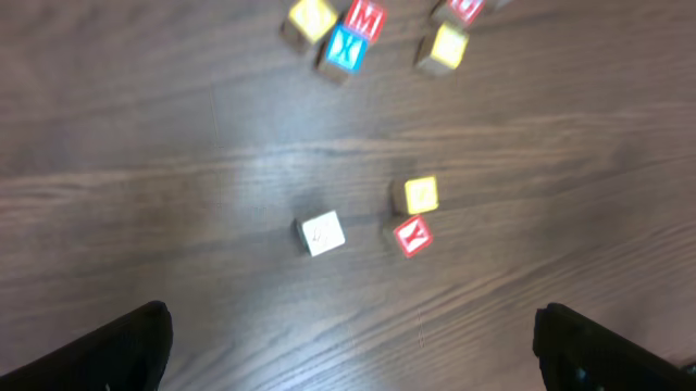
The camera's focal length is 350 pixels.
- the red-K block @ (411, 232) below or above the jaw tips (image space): above
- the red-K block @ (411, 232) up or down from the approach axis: down
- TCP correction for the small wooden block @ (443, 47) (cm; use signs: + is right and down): +8, -5
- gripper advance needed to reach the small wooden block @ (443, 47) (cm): 28
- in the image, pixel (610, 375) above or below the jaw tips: below
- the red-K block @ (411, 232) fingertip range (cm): 23
